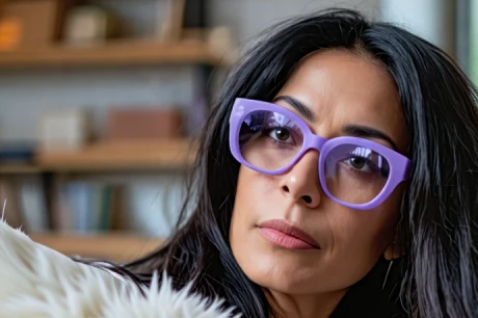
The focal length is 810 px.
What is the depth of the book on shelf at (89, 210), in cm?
361.9
